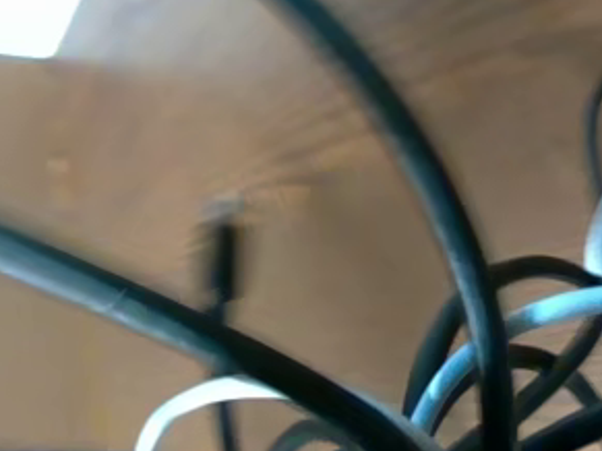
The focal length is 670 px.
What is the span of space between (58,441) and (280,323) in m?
0.521

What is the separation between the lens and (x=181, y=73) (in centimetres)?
58.3

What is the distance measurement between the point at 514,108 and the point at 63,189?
0.766 metres

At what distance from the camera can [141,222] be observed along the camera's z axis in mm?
697

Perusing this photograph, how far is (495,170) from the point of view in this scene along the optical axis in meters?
0.285

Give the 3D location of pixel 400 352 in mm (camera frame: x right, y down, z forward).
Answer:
(53, 68, 351)

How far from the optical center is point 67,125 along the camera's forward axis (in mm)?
907

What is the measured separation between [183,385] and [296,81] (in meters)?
0.322

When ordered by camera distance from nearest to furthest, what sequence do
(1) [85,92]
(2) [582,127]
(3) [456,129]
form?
1. (2) [582,127]
2. (3) [456,129]
3. (1) [85,92]

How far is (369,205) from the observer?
0.367 meters

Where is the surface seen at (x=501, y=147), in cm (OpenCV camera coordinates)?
(8.6, -3.4, 28.1)

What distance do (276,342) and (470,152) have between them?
22.6 centimetres

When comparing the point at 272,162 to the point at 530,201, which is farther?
the point at 272,162

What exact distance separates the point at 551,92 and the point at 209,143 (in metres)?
0.330

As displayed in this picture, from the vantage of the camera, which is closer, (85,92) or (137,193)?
(137,193)

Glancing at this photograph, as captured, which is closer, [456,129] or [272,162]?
[456,129]

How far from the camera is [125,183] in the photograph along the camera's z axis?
2.404ft

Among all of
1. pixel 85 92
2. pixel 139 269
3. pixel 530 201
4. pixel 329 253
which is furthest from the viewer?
pixel 85 92

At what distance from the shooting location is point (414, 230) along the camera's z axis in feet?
1.100

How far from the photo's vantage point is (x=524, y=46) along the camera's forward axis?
0.881 feet

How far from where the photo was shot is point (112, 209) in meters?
0.774

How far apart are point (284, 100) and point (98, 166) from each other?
423 millimetres

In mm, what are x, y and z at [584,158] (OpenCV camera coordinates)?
(108, -26, 245)
